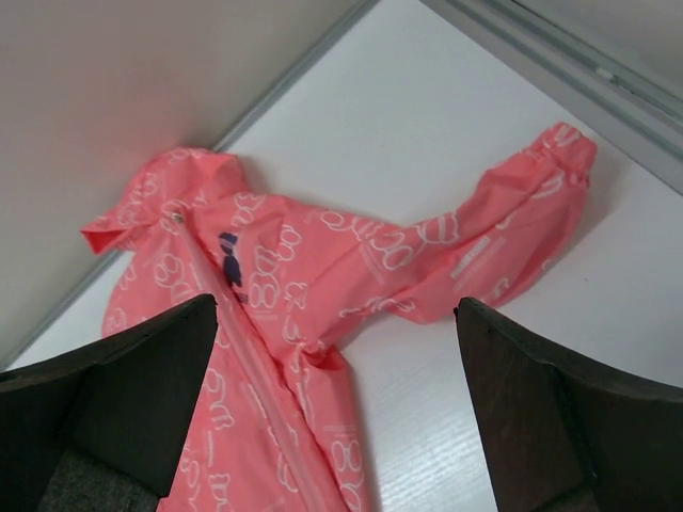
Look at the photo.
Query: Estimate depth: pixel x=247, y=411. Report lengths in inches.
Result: 17.0 in.
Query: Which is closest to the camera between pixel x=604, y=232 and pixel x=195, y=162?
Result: Pixel x=604, y=232.
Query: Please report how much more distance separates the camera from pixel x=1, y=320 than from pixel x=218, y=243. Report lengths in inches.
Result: 10.3 in.
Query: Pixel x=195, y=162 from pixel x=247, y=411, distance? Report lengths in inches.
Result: 14.6 in.
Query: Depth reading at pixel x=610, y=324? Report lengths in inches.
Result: 12.6 in.
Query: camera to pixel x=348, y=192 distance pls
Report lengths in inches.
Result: 19.5 in.
